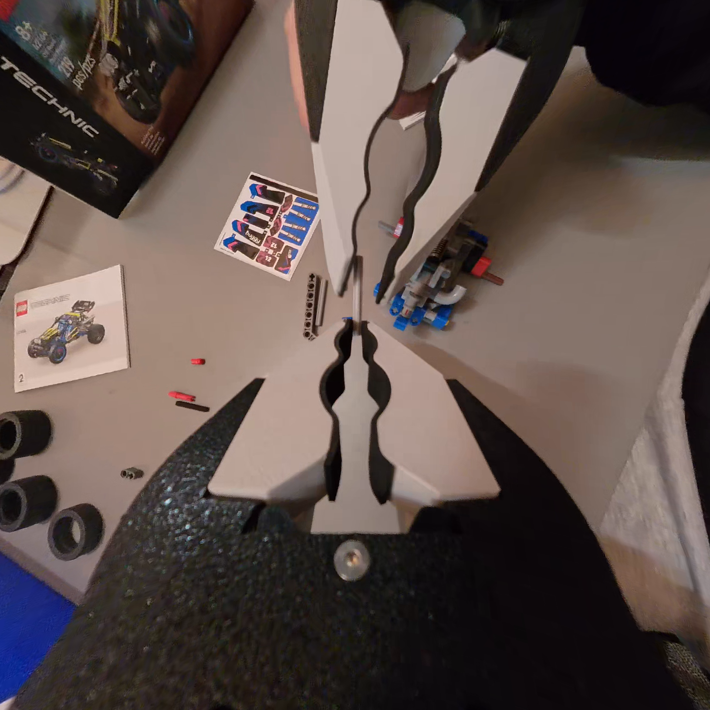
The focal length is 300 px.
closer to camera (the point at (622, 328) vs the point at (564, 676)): the point at (564, 676)
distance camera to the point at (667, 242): 202 mm
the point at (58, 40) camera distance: 205 mm
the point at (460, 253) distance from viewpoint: 212 mm
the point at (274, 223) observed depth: 266 mm
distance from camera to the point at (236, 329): 262 mm
